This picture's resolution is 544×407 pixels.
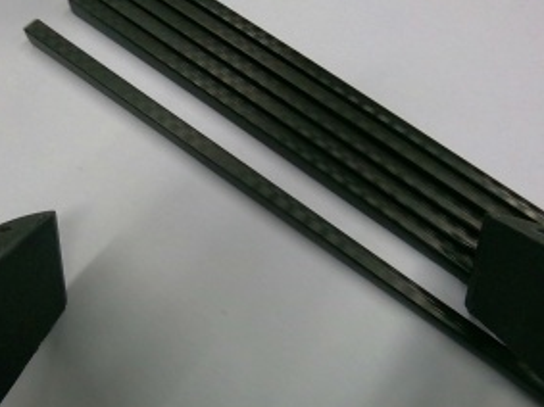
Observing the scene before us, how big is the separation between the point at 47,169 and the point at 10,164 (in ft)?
0.03

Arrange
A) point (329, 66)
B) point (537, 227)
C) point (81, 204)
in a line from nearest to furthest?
point (537, 227), point (81, 204), point (329, 66)

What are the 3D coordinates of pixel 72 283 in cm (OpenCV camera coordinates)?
(-4.7, 1.9, 9.5)

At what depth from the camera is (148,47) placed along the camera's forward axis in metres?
0.12

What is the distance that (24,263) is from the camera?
0.07 metres

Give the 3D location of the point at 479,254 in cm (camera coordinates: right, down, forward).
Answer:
(4.1, 1.0, 8.7)

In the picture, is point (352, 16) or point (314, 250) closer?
point (314, 250)

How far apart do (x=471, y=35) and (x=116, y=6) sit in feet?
0.37

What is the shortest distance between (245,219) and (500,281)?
0.06 metres

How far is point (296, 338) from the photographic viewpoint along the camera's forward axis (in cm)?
9.6

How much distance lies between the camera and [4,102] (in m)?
0.11

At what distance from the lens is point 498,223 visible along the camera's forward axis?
3.25 inches

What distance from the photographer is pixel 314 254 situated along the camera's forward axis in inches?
4.10

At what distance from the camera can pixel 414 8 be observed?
14.3 cm

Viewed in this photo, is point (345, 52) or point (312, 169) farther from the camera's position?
point (345, 52)

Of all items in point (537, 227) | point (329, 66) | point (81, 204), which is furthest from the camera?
point (329, 66)

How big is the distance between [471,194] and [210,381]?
0.08 meters

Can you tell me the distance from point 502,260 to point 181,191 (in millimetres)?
72

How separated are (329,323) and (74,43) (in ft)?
0.36

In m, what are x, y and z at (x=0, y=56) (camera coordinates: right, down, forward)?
(-0.083, -0.045, 0.119)

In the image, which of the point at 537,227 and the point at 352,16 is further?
the point at 352,16

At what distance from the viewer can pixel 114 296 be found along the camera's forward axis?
9.5cm

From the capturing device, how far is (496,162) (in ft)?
0.40
